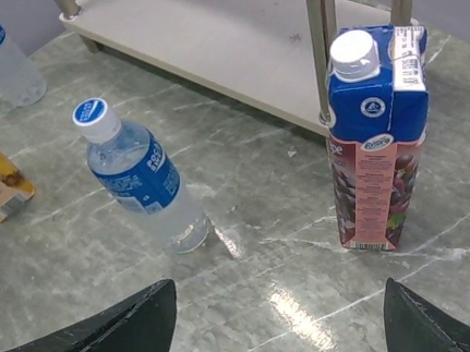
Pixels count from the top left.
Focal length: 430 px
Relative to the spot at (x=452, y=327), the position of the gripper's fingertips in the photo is higher.
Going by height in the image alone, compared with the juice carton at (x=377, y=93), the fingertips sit lower.
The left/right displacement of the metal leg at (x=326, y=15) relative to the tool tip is 1.2in to the right.
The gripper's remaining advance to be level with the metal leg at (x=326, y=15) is 11.6in.
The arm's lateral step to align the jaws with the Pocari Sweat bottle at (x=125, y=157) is 5.4in to the left.
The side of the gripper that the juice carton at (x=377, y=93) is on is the right.
